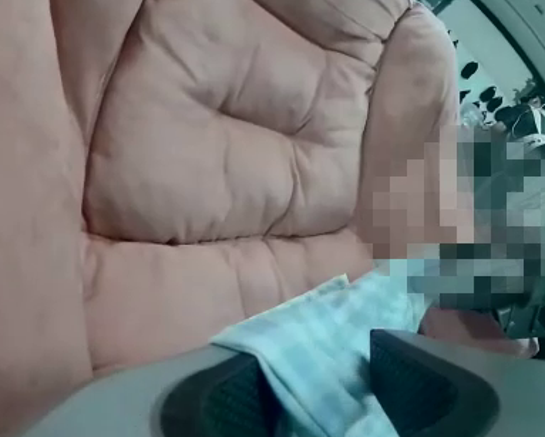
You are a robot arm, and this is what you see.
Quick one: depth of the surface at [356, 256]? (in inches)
12.4in.
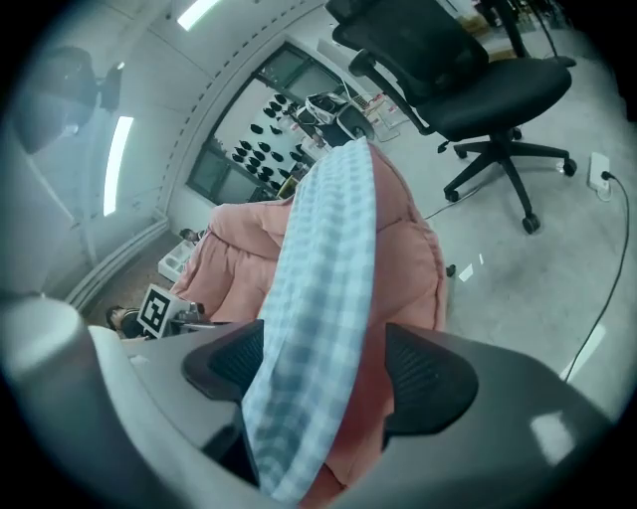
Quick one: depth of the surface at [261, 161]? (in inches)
102.7in.
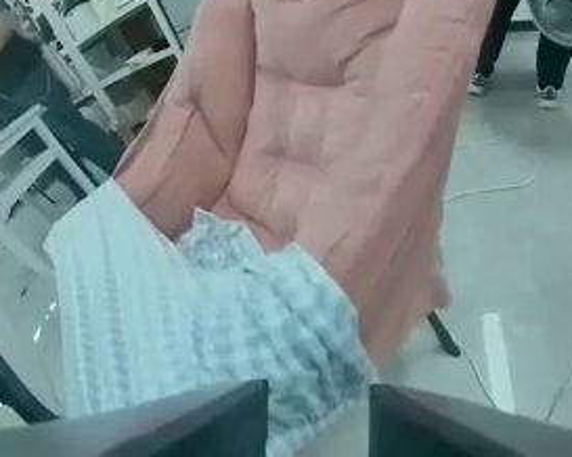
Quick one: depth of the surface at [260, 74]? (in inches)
23.5in.
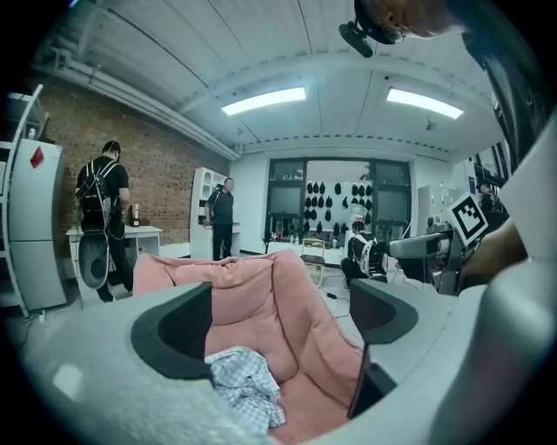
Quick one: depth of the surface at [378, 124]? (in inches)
73.1in.
